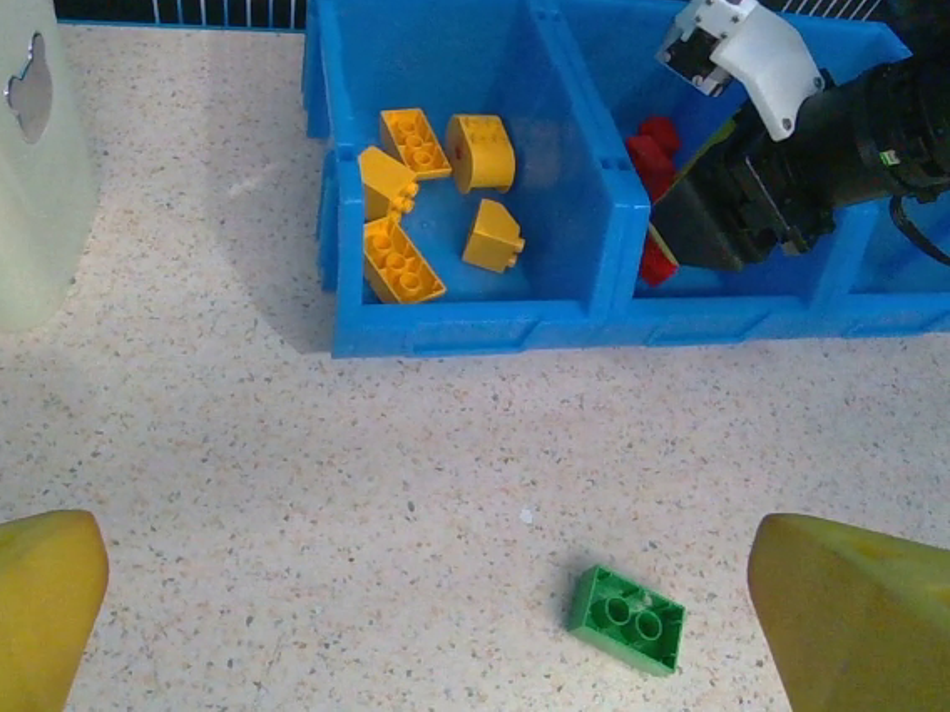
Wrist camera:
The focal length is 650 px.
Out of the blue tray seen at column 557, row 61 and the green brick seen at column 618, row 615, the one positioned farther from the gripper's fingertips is the blue tray.
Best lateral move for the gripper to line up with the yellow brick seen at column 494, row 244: right.
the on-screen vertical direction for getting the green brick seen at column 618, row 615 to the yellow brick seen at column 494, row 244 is up
